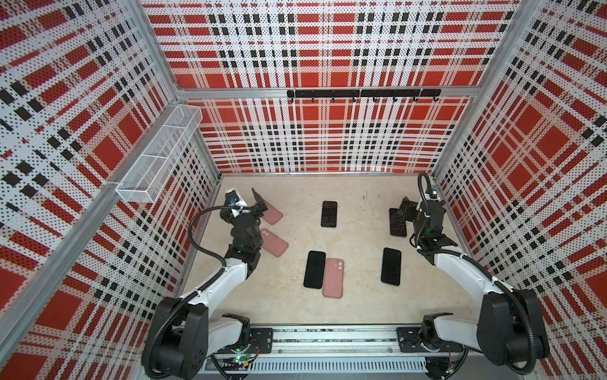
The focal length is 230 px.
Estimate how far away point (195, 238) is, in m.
1.046
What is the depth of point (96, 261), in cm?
59.5
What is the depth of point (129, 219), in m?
0.698
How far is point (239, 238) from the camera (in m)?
0.606
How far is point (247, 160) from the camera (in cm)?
122.1
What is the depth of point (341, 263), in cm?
91.9
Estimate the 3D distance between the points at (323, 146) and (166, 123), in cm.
66.1
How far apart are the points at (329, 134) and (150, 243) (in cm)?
83.5
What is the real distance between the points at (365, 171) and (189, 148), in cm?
87.8
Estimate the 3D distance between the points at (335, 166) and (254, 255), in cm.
75.9
